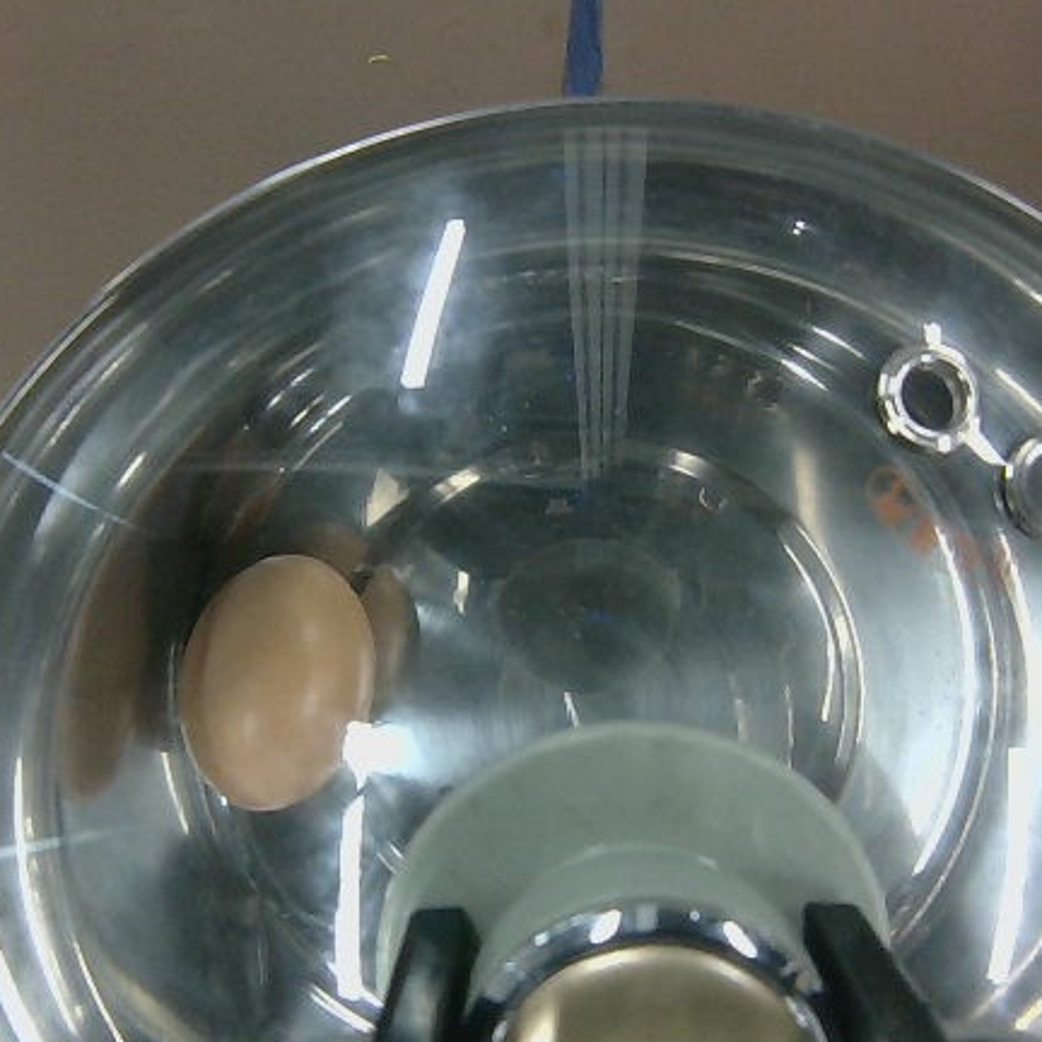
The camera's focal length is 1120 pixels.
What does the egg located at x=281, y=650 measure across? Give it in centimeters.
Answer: Roughly 3.9 cm
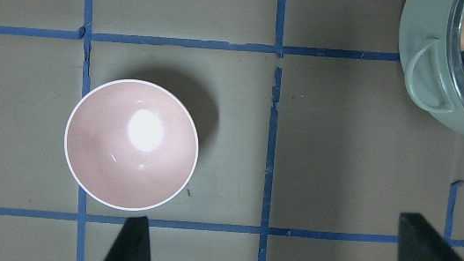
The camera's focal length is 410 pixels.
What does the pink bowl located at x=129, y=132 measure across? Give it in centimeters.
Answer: Roughly 14.7 cm
